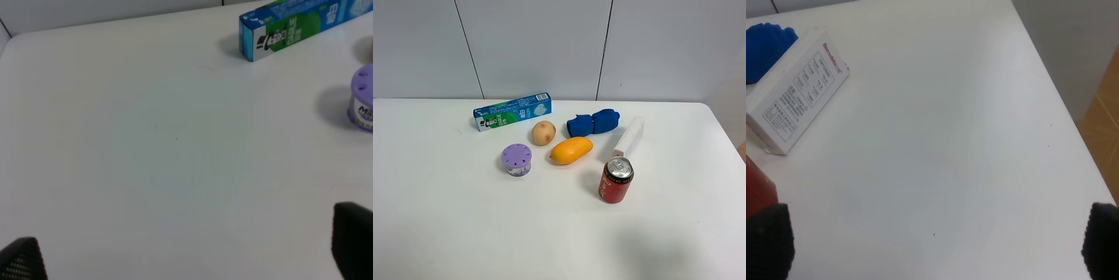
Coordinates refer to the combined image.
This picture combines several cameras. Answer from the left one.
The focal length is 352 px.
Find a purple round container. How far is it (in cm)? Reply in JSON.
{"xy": [362, 99], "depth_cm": 41.4}
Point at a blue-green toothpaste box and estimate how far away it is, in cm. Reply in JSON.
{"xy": [291, 30], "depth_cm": 54.0}
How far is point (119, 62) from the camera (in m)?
0.59
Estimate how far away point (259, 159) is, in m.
0.44
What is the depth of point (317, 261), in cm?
36.1
